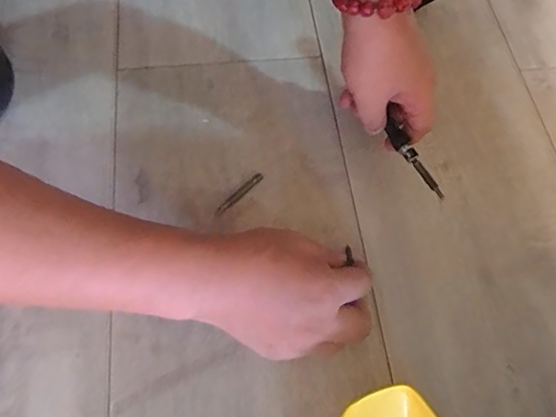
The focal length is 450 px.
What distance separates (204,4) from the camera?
482mm

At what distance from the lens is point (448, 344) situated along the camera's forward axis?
0.343 metres

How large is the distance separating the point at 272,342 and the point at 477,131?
11.10 inches

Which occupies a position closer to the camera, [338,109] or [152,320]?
[152,320]

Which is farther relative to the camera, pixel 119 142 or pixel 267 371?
pixel 119 142

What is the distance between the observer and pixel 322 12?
49.1 centimetres

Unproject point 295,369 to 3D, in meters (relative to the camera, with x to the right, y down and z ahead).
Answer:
(0.012, 0.116, 0.327)

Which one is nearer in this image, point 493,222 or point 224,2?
point 493,222

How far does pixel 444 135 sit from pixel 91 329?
0.343m

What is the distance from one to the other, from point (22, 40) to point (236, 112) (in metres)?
0.232

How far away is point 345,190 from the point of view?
396mm

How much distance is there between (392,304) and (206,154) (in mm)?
202

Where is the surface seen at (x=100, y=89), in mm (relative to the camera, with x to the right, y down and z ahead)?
(-168, -113, 429)

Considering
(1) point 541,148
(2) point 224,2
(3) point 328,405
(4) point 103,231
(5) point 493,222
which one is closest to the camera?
(4) point 103,231

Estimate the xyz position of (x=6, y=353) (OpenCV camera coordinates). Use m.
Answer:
(-0.196, 0.105, 0.327)

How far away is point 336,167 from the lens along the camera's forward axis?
15.96 inches

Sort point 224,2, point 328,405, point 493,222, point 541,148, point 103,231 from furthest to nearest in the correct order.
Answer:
point 224,2, point 541,148, point 493,222, point 328,405, point 103,231

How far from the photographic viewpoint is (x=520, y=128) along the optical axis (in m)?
0.433

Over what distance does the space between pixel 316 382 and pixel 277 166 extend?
0.596 feet

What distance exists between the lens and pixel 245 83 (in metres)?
0.440

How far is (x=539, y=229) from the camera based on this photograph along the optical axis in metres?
0.387

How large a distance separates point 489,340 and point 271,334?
0.574ft

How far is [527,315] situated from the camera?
0.352 m
